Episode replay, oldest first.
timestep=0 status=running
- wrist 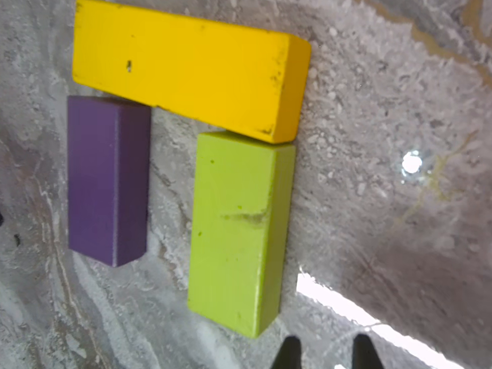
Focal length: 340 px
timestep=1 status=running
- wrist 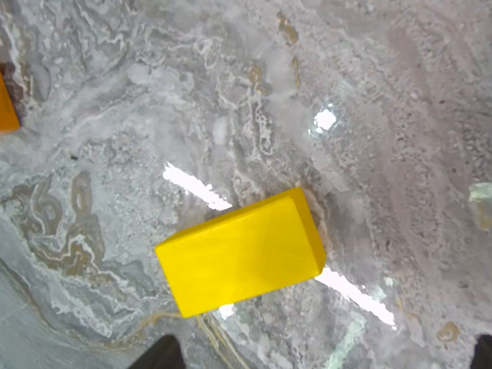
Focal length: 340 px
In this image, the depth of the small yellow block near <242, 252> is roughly 132 millimeters.
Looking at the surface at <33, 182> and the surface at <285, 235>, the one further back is the surface at <33, 182>.
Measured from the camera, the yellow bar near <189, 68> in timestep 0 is 114 millimeters away.
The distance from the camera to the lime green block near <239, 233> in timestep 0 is 113 millimeters.
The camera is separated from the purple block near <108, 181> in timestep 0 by 145 millimeters.
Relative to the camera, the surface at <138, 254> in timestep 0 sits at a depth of 161 millimeters.
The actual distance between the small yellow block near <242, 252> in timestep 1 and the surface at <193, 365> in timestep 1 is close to 70 millimeters.
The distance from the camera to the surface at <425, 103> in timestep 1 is 110 millimeters.
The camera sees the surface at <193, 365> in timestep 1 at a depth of 171 millimeters.
